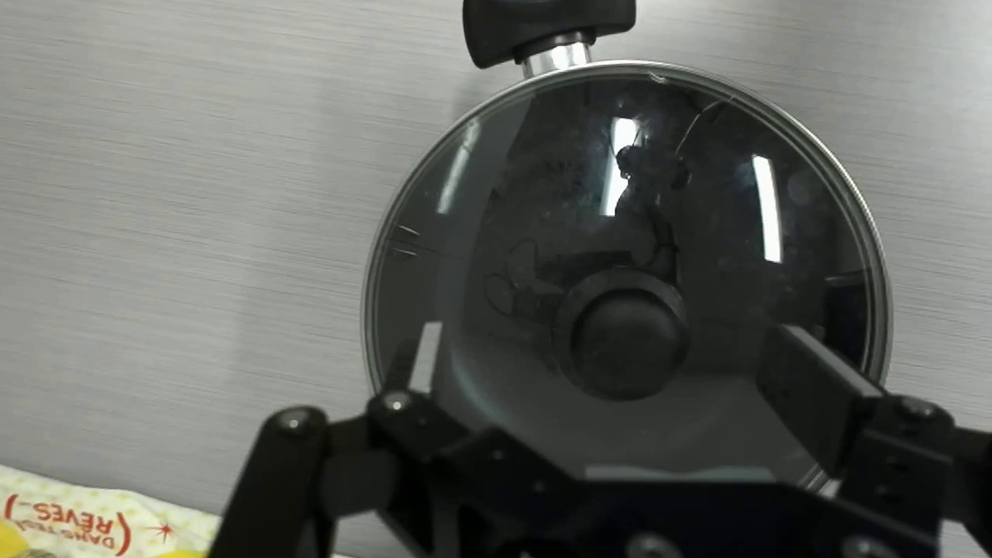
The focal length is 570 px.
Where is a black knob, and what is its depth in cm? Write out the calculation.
Position in the image: (514, 28)
Edges: (464, 34), (607, 34)
Size in pixels = 607 - 464 = 143 px
True size ≈ 7.1 cm
Distance = focal length × true size / size in pixels = 570 × 7.1 / 143 = 28.3 cm
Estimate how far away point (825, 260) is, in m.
0.257
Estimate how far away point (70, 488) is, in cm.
41.8
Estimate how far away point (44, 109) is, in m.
0.414
